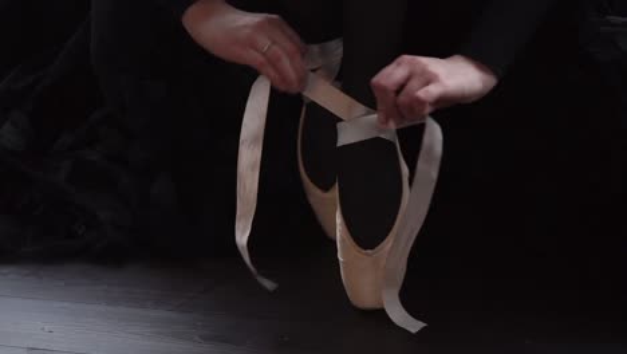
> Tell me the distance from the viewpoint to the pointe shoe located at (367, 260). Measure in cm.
115.5 centimetres
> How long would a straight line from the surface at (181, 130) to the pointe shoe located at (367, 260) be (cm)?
32.1 centimetres
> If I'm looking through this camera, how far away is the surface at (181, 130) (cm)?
135.9 centimetres
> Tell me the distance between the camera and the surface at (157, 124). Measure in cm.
132.8 centimetres
